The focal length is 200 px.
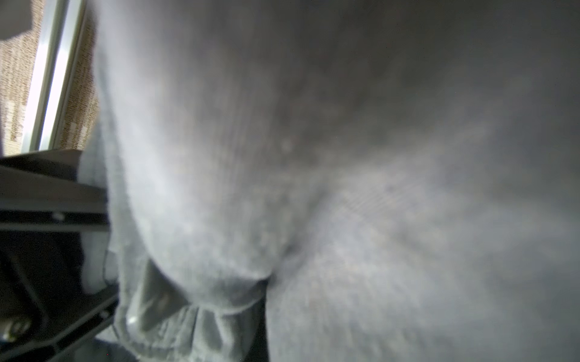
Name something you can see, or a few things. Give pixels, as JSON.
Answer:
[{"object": "blurred grey shirt", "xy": [313, 157]}]

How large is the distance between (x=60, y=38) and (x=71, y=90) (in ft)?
0.241

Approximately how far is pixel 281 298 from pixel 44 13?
1.418ft

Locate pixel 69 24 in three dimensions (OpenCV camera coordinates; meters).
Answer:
(-0.283, -0.189, 0.264)

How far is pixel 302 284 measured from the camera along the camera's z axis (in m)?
0.063

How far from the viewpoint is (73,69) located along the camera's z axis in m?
0.299

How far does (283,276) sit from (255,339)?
4.4 centimetres

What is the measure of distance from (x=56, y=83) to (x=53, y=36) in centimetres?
6.2

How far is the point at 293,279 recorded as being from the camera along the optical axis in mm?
65

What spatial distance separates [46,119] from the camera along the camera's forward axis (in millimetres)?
317

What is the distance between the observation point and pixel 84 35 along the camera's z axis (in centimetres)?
28.5

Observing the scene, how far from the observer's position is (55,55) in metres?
0.279

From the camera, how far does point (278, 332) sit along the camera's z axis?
63 mm

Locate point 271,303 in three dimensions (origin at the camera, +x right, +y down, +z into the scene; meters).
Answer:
(-0.005, 0.040, 0.070)

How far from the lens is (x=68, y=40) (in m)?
0.273
